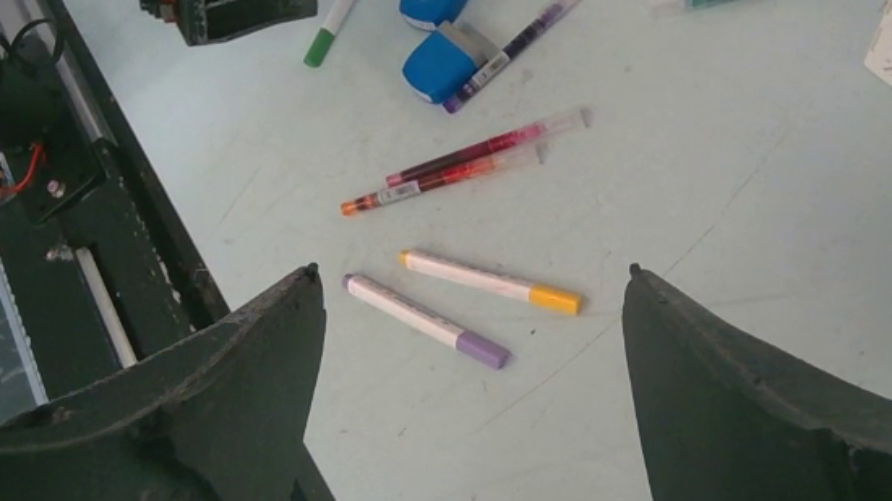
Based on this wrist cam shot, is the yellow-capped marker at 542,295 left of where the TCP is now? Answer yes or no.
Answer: no
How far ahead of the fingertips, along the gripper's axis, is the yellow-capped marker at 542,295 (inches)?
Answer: Ignoring sideways offset, the yellow-capped marker at 542,295 is ahead of the fingertips along the approach axis by 5.6 inches.
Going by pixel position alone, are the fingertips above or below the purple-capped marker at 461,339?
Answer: In the image, the fingertips are above the purple-capped marker at 461,339.
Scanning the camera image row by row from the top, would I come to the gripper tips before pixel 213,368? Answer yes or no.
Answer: Yes.
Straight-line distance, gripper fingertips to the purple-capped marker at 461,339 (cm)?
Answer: The gap from the gripper tips to the purple-capped marker at 461,339 is around 28.8 centimetres.
